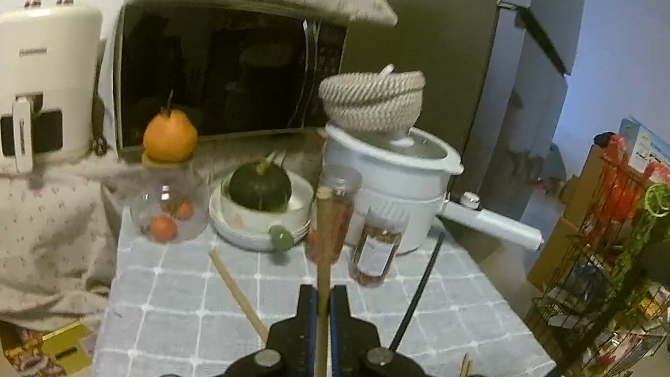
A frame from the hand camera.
Is the green squash small enough across to fit a 200 millimeters opening?
Answer: Yes
From this vantage point, how far off is the microwave?
Answer: 498 millimeters
